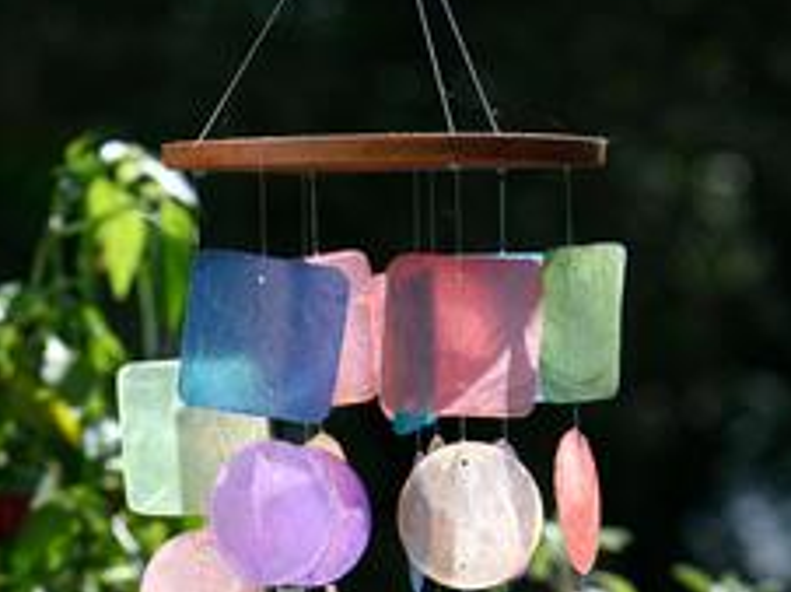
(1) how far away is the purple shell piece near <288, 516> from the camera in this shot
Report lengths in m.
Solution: 1.44
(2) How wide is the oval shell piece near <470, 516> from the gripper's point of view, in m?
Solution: 0.05
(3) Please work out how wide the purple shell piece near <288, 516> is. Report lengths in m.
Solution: 0.05
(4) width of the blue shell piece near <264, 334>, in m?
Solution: 0.05
